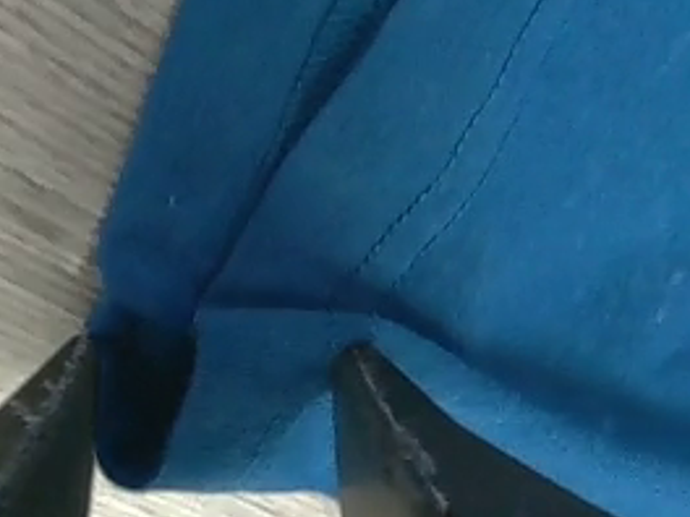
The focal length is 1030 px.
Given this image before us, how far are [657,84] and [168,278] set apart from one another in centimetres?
7.9

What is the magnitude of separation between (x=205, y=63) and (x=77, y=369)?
4.3 cm

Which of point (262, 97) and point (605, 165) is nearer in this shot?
point (262, 97)

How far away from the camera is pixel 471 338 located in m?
0.17

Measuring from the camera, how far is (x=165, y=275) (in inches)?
5.68

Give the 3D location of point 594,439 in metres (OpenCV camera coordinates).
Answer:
(0.044, 0.032, 0.187)

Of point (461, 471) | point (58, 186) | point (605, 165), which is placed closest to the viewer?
point (461, 471)

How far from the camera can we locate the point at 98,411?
0.15 metres

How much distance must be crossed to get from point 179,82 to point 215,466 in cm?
6.4

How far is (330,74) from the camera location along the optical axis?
0.464ft

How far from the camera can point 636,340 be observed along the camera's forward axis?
0.18 m

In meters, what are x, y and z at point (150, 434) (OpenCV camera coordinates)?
(-0.030, 0.027, 0.157)

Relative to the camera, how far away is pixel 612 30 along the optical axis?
153mm

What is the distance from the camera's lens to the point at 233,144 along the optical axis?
0.14 meters

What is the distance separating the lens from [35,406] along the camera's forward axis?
0.372 ft

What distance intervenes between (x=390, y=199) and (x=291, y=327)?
0.02 meters

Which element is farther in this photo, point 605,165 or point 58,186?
point 605,165

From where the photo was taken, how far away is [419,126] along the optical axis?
14.9cm

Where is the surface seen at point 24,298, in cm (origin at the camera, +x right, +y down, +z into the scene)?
(-4.5, 0.6, 14.1)

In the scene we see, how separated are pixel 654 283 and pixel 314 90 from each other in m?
0.07

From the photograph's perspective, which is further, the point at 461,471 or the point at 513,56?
the point at 513,56

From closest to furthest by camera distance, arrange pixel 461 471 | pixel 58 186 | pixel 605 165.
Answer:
pixel 461 471 < pixel 58 186 < pixel 605 165
